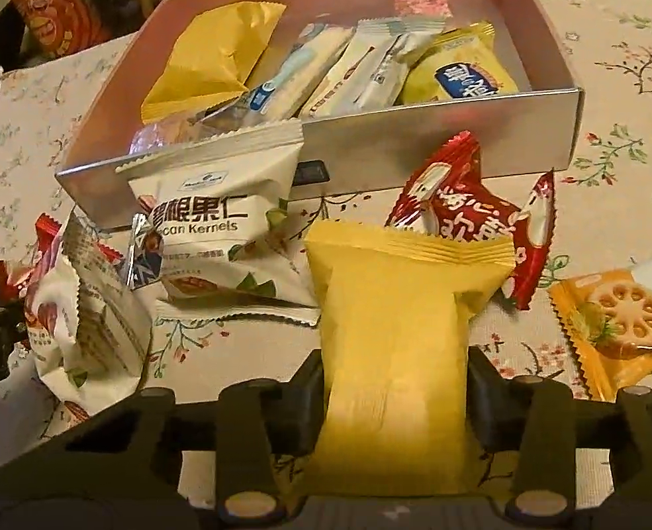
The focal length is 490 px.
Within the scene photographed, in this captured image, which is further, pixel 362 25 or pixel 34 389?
pixel 362 25

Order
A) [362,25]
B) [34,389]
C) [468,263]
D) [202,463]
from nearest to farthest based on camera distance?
[468,263], [202,463], [34,389], [362,25]

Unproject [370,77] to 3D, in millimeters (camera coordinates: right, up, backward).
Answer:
(19, 85, -212)

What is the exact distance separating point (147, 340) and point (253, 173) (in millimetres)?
89

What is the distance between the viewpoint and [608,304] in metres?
0.152

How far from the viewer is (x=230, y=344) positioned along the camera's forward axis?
0.647ft

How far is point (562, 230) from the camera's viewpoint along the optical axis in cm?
18.5

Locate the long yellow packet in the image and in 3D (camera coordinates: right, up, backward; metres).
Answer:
(398, 325), at (0.018, -0.015, -0.121)

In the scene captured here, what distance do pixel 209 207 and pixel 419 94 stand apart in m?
0.111

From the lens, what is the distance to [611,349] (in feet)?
0.475

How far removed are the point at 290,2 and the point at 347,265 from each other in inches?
10.85

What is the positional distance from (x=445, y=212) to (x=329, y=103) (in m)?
0.093

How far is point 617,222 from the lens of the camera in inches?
7.07

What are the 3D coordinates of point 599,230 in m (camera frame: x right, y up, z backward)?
(0.112, 0.014, -0.180)

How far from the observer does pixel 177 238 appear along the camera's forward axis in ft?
0.546

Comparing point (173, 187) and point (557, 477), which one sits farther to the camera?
point (173, 187)

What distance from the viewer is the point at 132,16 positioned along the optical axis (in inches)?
43.74

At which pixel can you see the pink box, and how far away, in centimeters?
[441,132], 18.8 centimeters

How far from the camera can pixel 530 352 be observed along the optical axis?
162mm
